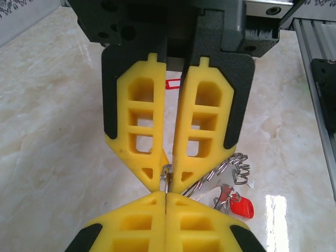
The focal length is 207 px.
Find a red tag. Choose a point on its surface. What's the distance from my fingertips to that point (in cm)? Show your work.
Where the fingertips would meet: at (166, 203), depth ≈ 9.4 cm
Red tag: at (241, 205), depth ≈ 23.6 cm
Ahead = object depth − fingertip depth = 23.6 − 9.4 = 14.2 cm
Right of the fingertips ≈ 8.8 cm
Down from the fingertips ≈ 5.6 cm
Total distance = √(ahead² + right² + down²) = √(14.2² + 8.8² + 5.6²) = 17.6 cm
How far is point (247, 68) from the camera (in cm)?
8.2
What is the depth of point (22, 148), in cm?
31.5
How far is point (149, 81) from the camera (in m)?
0.09
